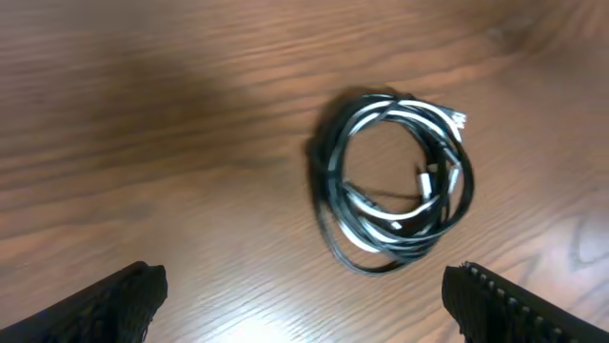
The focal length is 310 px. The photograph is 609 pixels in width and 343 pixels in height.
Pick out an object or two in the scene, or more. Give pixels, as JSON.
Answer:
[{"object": "cables", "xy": [395, 181]}]

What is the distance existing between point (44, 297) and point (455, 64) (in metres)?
0.38

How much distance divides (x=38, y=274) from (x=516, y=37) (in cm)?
48.1

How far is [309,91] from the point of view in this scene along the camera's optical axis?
10.03 inches

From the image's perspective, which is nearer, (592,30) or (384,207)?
(384,207)

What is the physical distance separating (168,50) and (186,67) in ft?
0.06

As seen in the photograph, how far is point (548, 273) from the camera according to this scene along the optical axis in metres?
0.30

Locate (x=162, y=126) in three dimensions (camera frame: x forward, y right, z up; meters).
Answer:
(0.214, -0.100, 0.032)

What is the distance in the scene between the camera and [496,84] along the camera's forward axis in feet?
1.07

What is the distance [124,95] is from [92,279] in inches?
4.72

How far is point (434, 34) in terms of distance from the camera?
1.017 feet

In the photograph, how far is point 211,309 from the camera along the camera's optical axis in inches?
8.05

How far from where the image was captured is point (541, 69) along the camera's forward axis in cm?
35.5

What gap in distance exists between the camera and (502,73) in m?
0.33

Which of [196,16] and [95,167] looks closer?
[95,167]

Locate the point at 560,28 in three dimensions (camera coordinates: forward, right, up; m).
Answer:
(0.379, 0.314, 0.178)

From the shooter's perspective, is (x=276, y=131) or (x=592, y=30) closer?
(x=276, y=131)

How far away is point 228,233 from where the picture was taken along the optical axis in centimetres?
21.6
